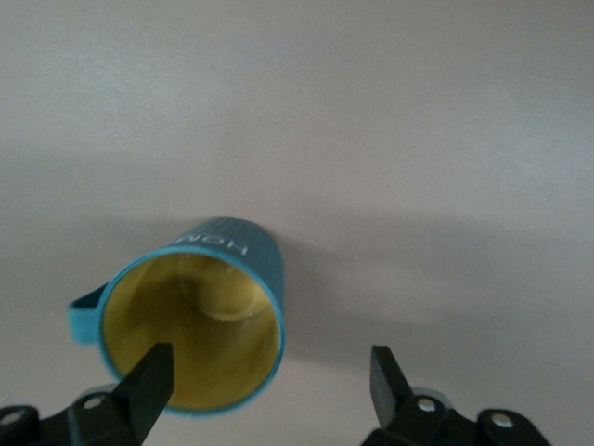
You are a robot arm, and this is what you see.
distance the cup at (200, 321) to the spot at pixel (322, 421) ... 0.122 m
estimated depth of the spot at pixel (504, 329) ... 0.257 m
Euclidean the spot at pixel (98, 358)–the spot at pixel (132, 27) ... 0.231 m
